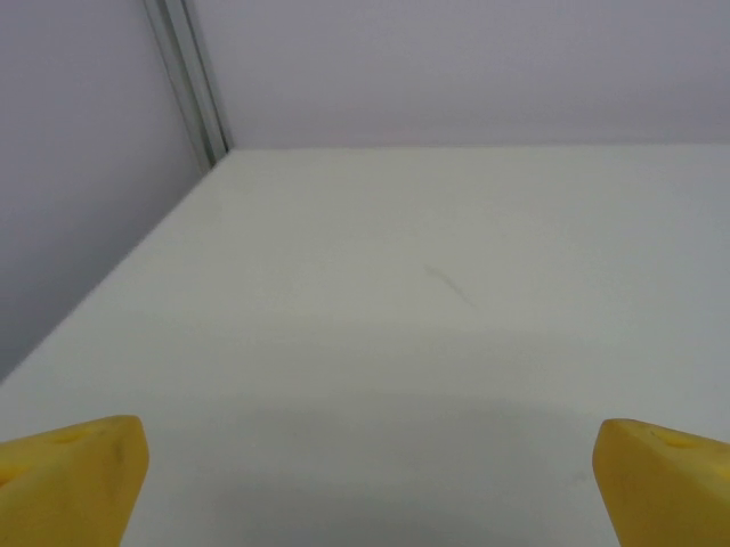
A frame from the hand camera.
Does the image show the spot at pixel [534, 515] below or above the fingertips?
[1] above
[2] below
2
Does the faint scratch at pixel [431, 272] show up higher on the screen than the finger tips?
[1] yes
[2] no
1
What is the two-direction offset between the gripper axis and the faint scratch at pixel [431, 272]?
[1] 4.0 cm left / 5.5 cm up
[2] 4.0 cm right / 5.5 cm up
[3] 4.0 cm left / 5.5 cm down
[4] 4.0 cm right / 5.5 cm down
4
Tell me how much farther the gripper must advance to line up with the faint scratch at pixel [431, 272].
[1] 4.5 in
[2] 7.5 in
2
